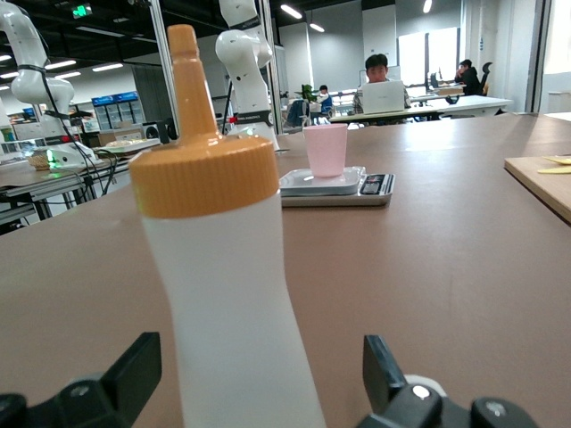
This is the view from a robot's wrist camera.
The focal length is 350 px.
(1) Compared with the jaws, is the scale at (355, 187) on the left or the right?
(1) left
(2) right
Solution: (2) right
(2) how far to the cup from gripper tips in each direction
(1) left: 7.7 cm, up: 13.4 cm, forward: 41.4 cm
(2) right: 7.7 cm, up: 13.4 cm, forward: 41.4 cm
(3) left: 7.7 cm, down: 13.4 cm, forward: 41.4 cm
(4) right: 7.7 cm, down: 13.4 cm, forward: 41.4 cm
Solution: (2) right: 7.7 cm, up: 13.4 cm, forward: 41.4 cm
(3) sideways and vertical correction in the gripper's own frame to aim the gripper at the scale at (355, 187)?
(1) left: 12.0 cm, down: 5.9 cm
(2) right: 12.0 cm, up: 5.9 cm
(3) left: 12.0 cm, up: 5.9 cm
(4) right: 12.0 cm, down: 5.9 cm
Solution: (2) right: 12.0 cm, up: 5.9 cm
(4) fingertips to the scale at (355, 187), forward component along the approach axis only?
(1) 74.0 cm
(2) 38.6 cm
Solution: (2) 38.6 cm
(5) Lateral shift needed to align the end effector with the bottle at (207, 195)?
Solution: Left: 1.5 cm.
